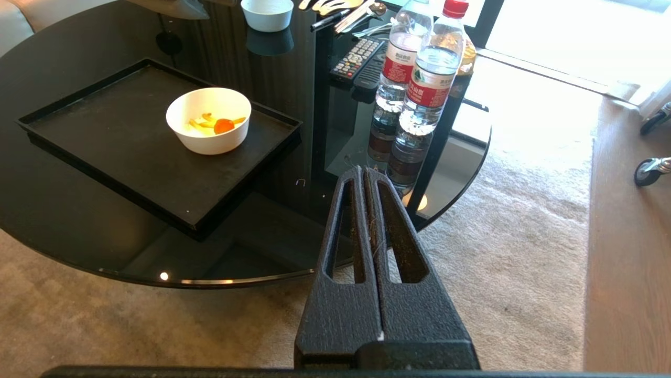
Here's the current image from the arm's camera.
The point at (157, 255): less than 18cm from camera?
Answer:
Nope.
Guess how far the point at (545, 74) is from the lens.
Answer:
Somewhere near 169.0cm.
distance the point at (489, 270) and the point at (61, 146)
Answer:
Around 98.6cm, point to point.
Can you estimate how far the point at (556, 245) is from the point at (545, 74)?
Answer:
107.5cm
